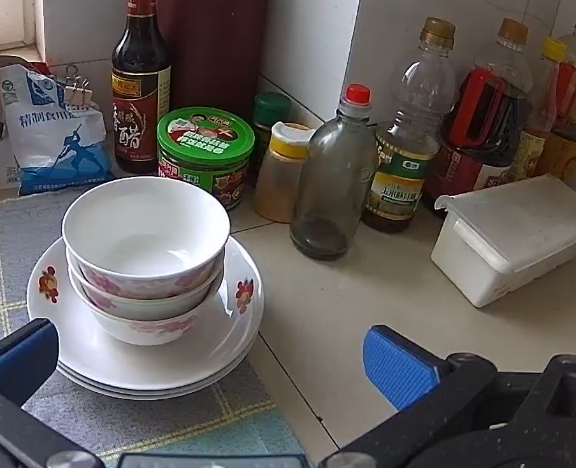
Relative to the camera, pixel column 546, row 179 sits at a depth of 56 centimetres.
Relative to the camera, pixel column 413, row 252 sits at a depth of 52 centimetres.
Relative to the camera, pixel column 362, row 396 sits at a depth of 36 centimetres.
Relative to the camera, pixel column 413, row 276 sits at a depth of 49 centimetres.
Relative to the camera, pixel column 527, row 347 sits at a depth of 43 centimetres.
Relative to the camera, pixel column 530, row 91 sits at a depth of 50 centimetres.
